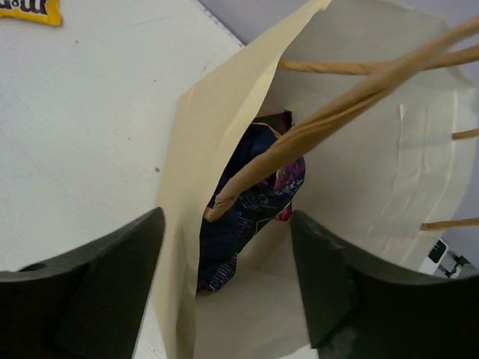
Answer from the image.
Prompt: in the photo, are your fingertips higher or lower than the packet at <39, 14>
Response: Lower.

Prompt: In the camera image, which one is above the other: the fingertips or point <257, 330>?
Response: The fingertips.

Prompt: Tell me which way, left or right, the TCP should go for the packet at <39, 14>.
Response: Left.

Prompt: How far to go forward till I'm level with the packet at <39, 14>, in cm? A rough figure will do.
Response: 33cm.

